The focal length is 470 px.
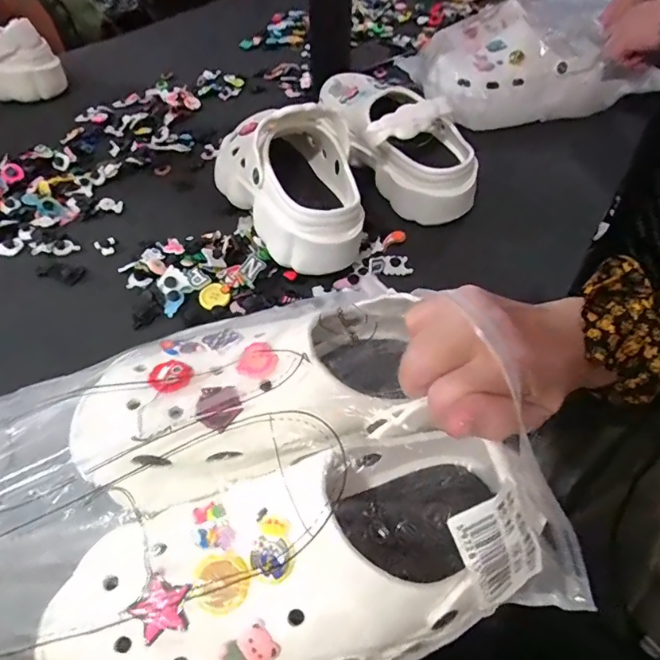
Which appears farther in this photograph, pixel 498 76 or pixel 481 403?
pixel 498 76

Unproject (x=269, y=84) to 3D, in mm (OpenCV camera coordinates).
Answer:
(-105, -427, 820)

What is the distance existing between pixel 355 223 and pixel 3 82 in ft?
2.186

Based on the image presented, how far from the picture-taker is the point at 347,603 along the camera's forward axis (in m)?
0.210

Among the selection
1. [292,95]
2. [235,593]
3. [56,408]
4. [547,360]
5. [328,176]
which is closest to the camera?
[235,593]

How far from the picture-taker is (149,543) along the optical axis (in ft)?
0.744

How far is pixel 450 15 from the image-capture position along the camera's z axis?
109.0 centimetres

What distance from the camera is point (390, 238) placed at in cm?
52.6

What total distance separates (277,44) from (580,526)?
0.994m

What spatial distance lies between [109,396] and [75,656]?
4.85 inches

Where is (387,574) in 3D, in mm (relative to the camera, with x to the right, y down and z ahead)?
(26, 110, 211)

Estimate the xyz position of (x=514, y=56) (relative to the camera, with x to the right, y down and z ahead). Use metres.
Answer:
(0.271, -0.400, 0.689)

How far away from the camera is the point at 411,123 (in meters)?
0.481

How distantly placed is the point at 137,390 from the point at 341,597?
0.156m

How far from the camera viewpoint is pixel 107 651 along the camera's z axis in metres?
0.202

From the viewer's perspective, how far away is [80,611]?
0.208 meters

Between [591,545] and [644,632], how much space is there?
0.099 metres

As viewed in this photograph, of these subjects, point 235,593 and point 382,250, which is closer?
point 235,593

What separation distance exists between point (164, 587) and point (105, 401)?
4.24 inches

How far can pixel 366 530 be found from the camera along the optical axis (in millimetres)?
211

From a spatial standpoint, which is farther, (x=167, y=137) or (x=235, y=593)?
(x=167, y=137)

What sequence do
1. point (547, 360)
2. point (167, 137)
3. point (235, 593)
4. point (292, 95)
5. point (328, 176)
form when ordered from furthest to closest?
point (292, 95) → point (167, 137) → point (328, 176) → point (547, 360) → point (235, 593)

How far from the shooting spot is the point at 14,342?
0.431m
